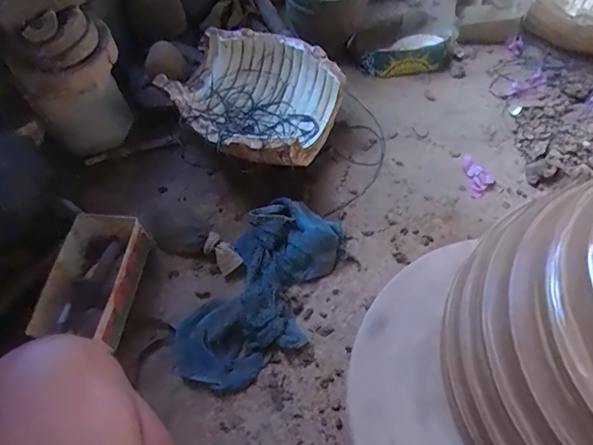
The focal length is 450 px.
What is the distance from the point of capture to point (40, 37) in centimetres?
87.1

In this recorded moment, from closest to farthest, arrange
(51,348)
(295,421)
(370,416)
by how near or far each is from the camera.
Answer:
(51,348) < (370,416) < (295,421)

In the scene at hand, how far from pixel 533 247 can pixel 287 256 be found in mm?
571

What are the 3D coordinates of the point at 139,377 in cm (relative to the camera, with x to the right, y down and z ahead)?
(-26.7, 26.3, 76.4)

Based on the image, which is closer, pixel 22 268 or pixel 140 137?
pixel 22 268

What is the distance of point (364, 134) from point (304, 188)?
20.3 centimetres

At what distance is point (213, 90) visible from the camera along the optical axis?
3.277 feet

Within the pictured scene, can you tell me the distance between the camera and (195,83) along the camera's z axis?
0.987m

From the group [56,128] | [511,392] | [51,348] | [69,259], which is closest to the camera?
[511,392]

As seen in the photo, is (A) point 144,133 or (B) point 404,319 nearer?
(B) point 404,319

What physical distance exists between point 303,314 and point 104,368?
0.424 meters

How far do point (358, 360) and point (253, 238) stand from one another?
1.215 feet

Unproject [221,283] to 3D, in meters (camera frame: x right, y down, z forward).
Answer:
(-0.142, 0.115, 0.854)

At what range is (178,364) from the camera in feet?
2.550

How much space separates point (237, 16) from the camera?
1.145m

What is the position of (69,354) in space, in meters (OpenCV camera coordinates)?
(-0.219, 0.127, 0.436)

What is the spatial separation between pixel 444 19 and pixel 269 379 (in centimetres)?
109.6

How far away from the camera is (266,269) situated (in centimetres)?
83.7

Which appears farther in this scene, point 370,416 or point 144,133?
point 144,133

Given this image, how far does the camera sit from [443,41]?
1.093 metres

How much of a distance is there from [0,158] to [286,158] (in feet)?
1.831

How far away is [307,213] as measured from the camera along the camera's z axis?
858 millimetres

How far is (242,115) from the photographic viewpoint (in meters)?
1.015
